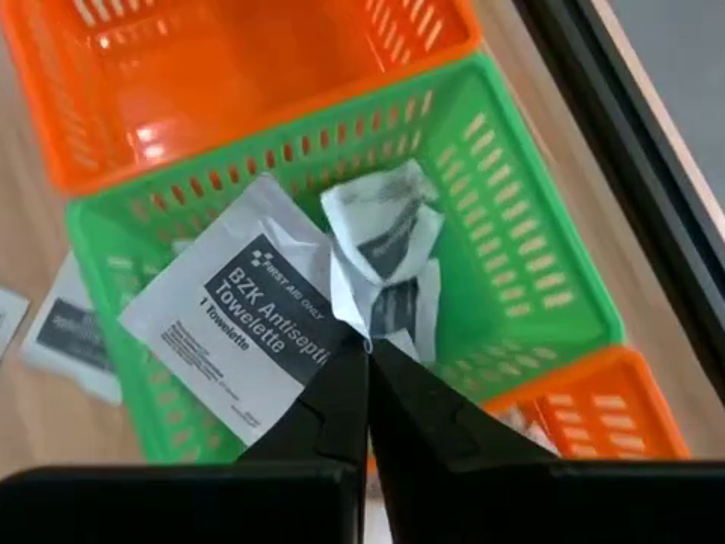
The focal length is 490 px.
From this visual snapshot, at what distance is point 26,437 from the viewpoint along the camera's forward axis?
186mm

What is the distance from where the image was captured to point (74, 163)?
15.5cm

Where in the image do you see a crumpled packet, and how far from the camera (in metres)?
(384, 259), 0.200 metres

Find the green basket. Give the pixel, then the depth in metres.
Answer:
(520,227), 0.183 metres

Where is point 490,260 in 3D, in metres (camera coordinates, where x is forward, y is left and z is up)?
(0.207, -0.052, 0.005)

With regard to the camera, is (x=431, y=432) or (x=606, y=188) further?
(x=606, y=188)

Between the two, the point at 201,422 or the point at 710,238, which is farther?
the point at 710,238

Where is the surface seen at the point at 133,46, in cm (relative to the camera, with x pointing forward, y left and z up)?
(21.5, 10.4, 10.3)

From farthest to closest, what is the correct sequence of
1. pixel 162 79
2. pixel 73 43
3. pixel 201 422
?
1. pixel 162 79
2. pixel 73 43
3. pixel 201 422

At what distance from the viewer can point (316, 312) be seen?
0.387 feet

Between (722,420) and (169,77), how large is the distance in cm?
28.4

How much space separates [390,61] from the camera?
22.0cm

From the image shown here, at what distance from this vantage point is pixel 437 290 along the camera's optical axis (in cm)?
20.4

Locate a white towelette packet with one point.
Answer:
(236,316)

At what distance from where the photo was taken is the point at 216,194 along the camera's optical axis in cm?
17.8

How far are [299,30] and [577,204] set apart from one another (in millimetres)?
150

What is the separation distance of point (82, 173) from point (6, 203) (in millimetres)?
74

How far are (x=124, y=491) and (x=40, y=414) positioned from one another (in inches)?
7.73

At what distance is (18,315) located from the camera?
7.55 inches

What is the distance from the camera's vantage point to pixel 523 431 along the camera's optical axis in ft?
0.677
